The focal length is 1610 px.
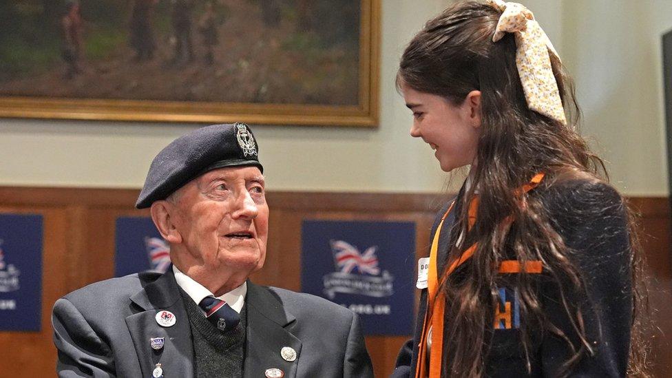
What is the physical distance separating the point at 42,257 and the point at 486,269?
20.1 feet

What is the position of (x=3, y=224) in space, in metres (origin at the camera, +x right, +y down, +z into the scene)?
(-1.90, 0.20, 9.23)

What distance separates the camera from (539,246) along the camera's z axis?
11.2 feet

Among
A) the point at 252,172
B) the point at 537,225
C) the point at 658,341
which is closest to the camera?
the point at 537,225

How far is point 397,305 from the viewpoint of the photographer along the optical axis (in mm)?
9453

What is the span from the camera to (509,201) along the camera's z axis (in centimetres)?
352

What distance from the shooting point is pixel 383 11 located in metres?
9.66

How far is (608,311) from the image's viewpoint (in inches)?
133

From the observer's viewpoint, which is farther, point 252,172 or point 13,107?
point 13,107

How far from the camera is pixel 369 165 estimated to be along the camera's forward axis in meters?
9.64

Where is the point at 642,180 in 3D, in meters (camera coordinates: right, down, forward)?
(1.78, -0.05, 9.38)

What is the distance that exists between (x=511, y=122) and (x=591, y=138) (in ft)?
1.86

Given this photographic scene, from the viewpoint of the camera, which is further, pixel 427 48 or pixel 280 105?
pixel 280 105

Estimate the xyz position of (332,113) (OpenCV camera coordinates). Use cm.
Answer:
(-2, -45, 958)

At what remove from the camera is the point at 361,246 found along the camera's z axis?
373 inches

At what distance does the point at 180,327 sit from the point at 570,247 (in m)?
1.48

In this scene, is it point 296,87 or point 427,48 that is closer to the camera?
point 427,48

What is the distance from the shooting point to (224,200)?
4.68 metres

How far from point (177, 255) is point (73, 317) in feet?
1.46

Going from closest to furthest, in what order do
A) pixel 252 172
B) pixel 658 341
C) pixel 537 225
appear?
pixel 537 225 < pixel 252 172 < pixel 658 341

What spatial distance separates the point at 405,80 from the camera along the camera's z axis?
3922 mm

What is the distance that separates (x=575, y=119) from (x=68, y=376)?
1.48 meters

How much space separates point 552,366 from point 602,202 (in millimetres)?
363
